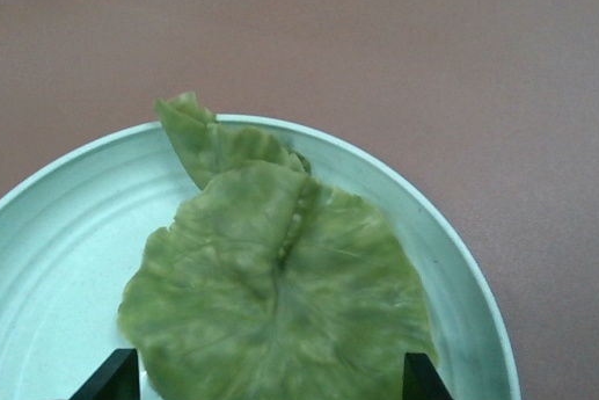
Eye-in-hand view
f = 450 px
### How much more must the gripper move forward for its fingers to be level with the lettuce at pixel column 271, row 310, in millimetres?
About 7 millimetres.

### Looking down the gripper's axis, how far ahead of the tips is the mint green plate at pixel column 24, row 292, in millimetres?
About 6 millimetres.

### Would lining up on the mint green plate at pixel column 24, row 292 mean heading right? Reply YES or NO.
NO.

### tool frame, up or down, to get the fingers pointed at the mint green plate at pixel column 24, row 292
Up.

